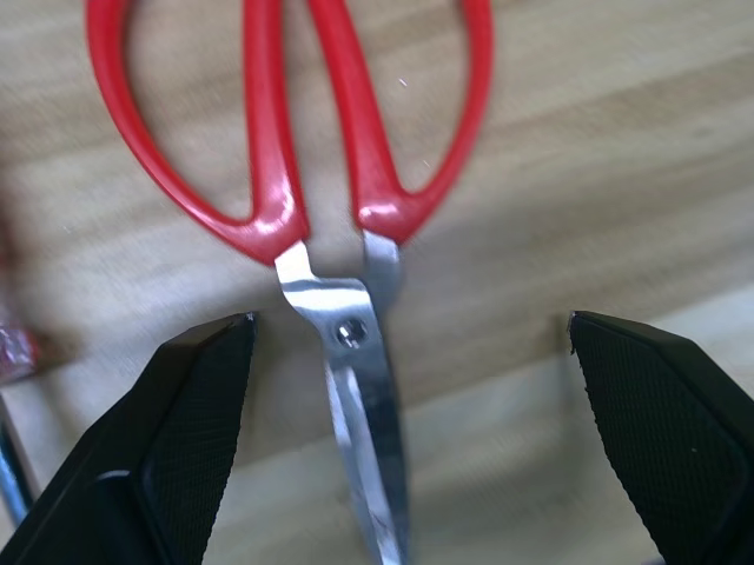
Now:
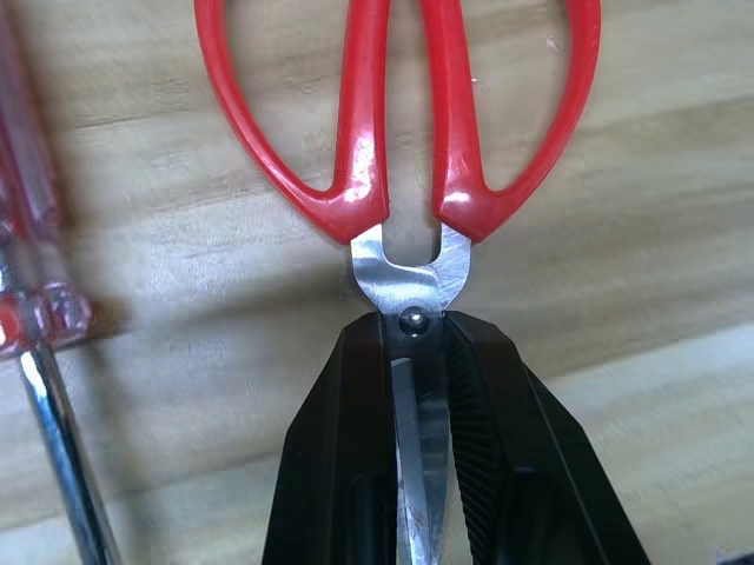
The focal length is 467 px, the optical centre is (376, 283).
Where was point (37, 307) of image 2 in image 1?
out of view
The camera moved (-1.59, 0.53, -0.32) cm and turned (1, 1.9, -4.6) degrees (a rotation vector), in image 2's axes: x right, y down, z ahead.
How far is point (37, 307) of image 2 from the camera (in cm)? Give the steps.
Same point in image 1: out of view, so can't triangulate
Estimated depth: about 9.5 cm
